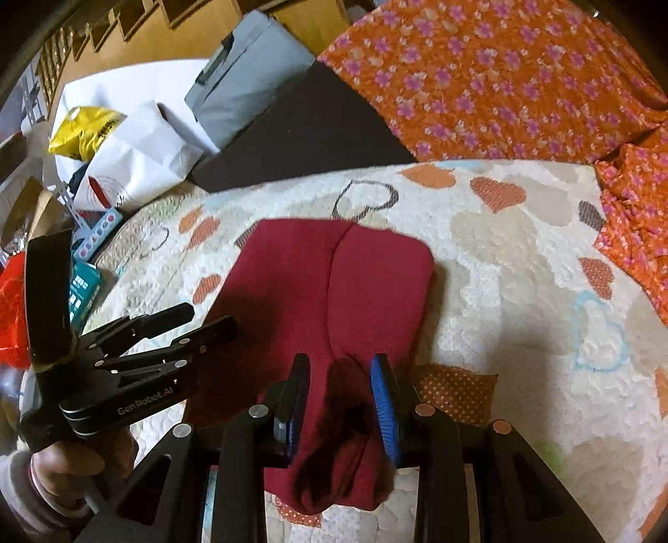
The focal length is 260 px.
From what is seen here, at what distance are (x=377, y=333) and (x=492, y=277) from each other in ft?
0.511

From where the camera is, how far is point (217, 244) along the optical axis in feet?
1.452

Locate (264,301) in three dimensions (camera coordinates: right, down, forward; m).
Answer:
(-0.061, 0.005, 0.212)

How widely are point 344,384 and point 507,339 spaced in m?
0.154

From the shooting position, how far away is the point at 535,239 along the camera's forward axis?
9.30 inches

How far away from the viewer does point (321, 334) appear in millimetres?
176

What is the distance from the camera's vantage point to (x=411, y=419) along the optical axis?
0.075m

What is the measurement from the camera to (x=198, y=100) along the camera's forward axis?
0.476 metres

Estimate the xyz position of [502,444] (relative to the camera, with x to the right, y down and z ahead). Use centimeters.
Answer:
(5.1, 4.6, 5.7)

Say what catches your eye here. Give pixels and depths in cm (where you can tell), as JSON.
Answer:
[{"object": "quilt", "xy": [522, 272], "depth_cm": 22.2}, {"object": "grey bag", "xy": [246, 79]}]

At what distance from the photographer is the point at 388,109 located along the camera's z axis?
379mm

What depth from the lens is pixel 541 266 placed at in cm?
21.8

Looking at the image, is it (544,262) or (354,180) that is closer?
(544,262)

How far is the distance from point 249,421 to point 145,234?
30.89 inches

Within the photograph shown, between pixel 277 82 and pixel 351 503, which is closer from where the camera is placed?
pixel 351 503

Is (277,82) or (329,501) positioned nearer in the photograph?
(329,501)

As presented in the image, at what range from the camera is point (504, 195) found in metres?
0.291

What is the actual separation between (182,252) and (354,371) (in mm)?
482
